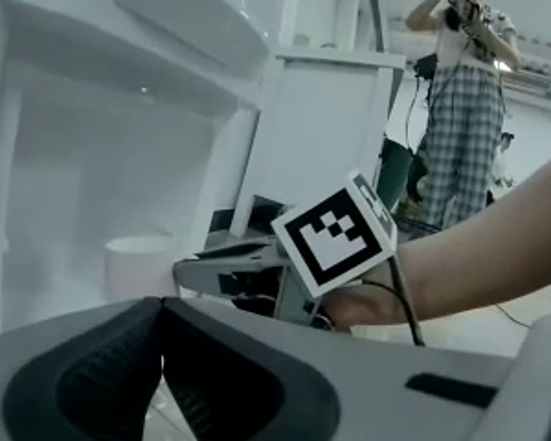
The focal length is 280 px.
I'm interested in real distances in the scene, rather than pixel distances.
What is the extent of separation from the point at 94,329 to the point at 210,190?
28.3cm

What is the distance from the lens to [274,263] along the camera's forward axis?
0.771ft

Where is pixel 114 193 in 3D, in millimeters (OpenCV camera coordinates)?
(-238, -34, 369)

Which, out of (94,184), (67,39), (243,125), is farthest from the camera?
(243,125)

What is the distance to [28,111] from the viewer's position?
8.47 inches

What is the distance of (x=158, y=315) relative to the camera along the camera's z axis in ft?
0.318

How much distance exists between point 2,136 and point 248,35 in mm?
201

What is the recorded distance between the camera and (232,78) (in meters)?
0.238

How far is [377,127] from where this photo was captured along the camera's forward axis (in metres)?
1.004

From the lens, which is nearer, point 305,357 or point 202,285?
point 305,357

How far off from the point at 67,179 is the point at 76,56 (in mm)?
241

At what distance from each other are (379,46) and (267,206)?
4.488 metres

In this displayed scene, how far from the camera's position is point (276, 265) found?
0.775ft

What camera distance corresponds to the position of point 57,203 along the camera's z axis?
295 millimetres

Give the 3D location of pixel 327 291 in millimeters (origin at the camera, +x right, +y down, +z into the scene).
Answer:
(39, 51, 216)

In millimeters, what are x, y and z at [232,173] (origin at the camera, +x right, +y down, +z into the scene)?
(-160, -179, 1070)

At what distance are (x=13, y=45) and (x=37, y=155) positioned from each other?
0.227 metres

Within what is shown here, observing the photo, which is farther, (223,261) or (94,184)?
(94,184)

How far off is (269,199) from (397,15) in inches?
169.06

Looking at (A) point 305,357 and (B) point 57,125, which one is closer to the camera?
(A) point 305,357

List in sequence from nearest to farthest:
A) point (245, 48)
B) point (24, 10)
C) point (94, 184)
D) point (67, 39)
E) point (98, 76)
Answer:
1. point (24, 10)
2. point (67, 39)
3. point (98, 76)
4. point (245, 48)
5. point (94, 184)

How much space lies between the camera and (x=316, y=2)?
5.925 feet

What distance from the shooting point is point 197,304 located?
105 mm
